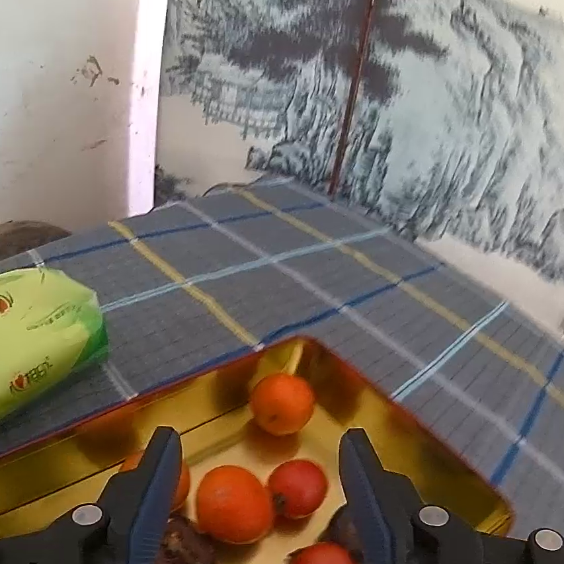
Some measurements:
Q: Is the 2 cm opening of the gripper wide enough for the orange seen at (283, 400)?
A: no
Q: As the image shows it, is the cloth seen at (195, 283) left or right of the orange seen at (283, 400)?
A: left
Q: Measured against the cloth seen at (195, 283), does the red fruit seen at (297, 486) sit left or right in the frame?
A: right
Q: Answer farther or closer: relative to the camera, which way must the red fruit seen at (297, 486) move to reach the cloth seen at (195, 283)?
A: farther
Q: Toward the cloth seen at (195, 283), does the orange seen at (283, 400) need to move up or down in the image?
A: up
